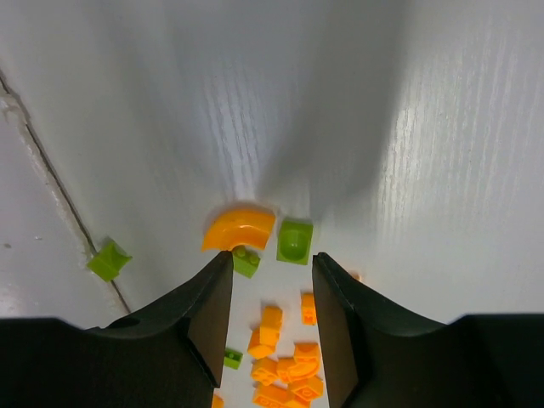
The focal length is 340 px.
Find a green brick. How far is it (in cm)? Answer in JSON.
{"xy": [295, 240], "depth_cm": 16.4}
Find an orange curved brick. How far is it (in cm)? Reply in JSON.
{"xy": [239, 228], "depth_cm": 16.8}
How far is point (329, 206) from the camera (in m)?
0.157
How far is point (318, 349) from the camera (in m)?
0.217
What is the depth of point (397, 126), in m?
0.131
